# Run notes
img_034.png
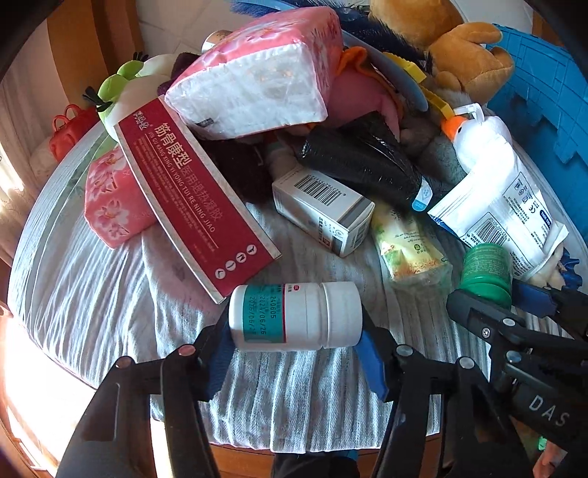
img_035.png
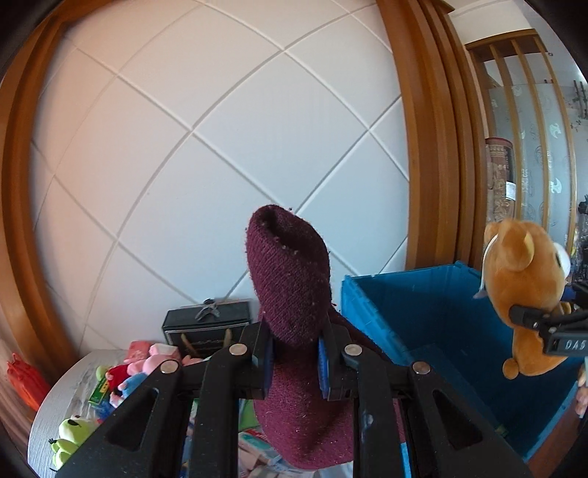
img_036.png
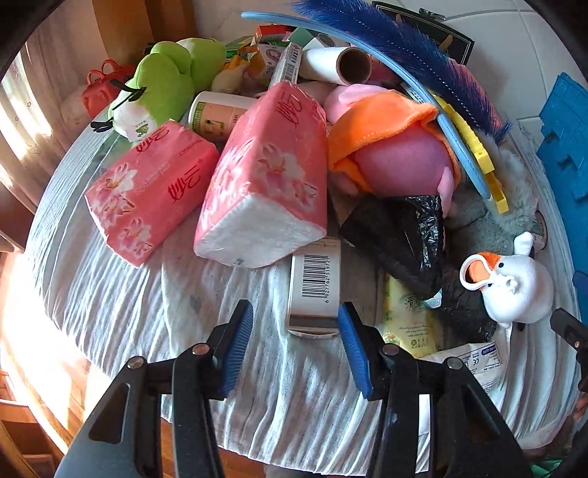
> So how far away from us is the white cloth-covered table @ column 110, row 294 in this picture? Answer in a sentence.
Relative to the camera, the white cloth-covered table @ column 110, row 294 sits at a depth of 152 mm.
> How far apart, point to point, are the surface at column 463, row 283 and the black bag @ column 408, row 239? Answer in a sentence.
The surface at column 463, row 283 and the black bag @ column 408, row 239 are 51 mm apart.
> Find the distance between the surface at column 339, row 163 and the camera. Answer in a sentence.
From where the picture was taken, the surface at column 339, row 163 is about 132 mm away.
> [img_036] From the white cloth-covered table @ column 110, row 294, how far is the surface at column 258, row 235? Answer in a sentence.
The white cloth-covered table @ column 110, row 294 and the surface at column 258, row 235 sit about 160 mm from each other.
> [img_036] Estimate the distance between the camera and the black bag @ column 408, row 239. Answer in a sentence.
The distance between the lens and the black bag @ column 408, row 239 is 120 mm.
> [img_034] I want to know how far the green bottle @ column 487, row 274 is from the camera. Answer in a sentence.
In camera coordinates, the green bottle @ column 487, row 274 has a depth of 93 mm.
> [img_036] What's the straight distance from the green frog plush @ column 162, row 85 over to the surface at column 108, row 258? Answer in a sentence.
distance from the green frog plush @ column 162, row 85 to the surface at column 108, row 258 is roughly 195 mm
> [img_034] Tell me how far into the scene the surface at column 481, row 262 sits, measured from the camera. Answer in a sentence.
The surface at column 481, row 262 sits 100 mm from the camera.
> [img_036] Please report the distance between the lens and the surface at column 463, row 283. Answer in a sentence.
Seen from the camera, the surface at column 463, row 283 lies at a depth of 115 mm.
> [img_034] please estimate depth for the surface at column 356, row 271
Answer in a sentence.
The distance between the lens and the surface at column 356, row 271 is 139 mm.
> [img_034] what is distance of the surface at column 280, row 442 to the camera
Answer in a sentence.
Along the camera's viewing axis, the surface at column 280, row 442 is 89 mm out.
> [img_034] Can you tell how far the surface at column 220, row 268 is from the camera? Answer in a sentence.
The estimated depth of the surface at column 220, row 268 from the camera is 119 mm.
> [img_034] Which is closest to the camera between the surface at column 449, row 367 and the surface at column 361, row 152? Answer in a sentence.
Between the surface at column 449, row 367 and the surface at column 361, row 152, the one that comes first in depth is the surface at column 449, row 367.
